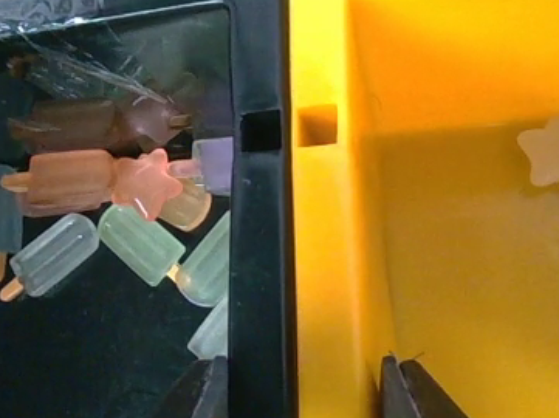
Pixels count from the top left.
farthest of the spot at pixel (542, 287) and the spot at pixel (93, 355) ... The spot at pixel (93, 355)
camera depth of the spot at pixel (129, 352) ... 17.3 cm
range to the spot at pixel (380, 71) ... 13.1 cm
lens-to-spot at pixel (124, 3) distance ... 11.3 cm
